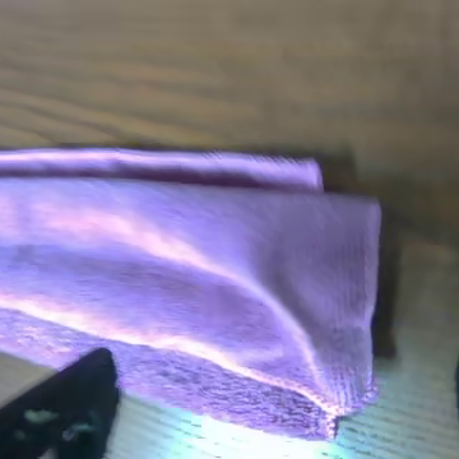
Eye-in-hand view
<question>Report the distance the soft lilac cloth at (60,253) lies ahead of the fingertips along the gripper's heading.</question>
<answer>10.6cm</answer>
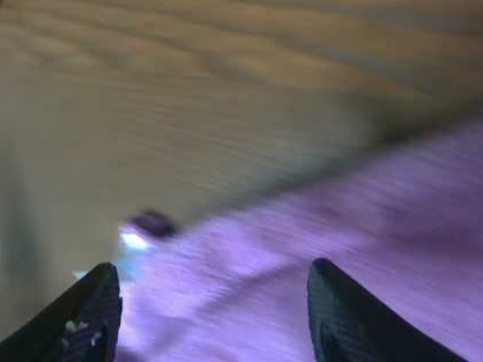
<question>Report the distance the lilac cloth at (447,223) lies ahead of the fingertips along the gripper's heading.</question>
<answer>3.0cm</answer>
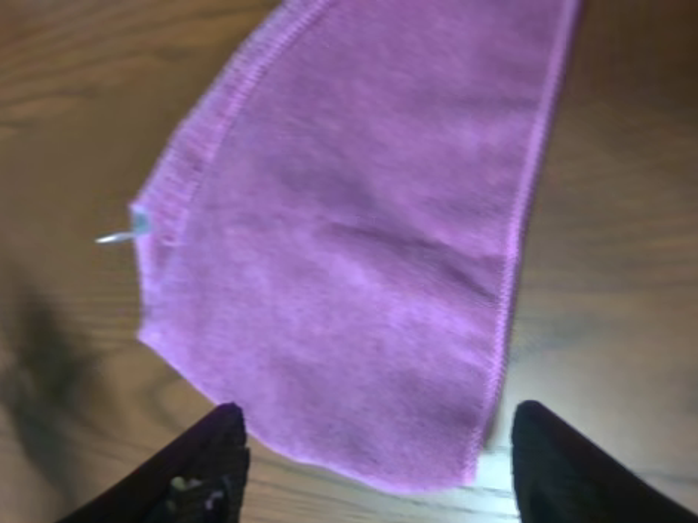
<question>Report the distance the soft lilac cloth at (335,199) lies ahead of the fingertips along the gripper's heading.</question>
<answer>17.5cm</answer>
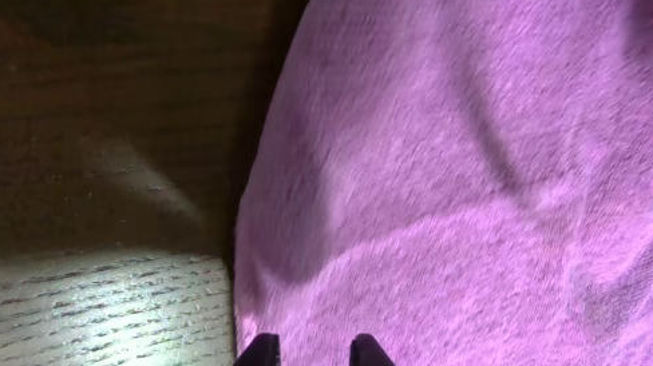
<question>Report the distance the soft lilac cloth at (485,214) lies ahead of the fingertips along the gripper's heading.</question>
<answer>6.2cm</answer>
